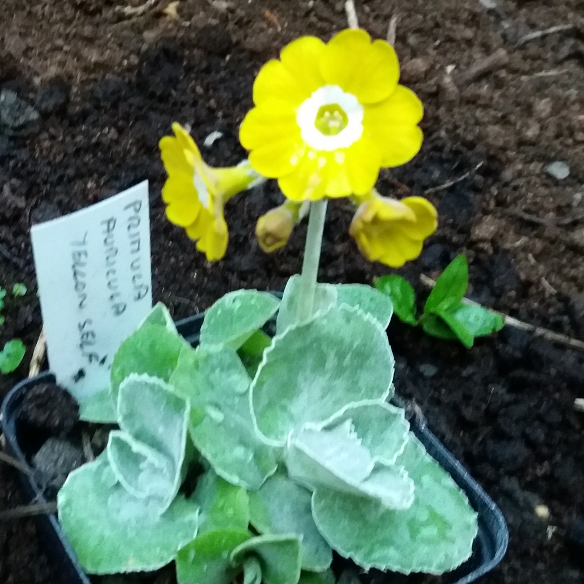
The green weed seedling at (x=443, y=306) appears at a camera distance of 0.279 m.
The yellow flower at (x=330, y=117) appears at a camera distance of 0.186 m.
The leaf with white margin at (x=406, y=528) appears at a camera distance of 0.215 m.
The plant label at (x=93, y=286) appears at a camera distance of 0.229 m.
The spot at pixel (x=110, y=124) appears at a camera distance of 0.310 m.
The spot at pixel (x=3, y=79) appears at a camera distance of 0.313 m.
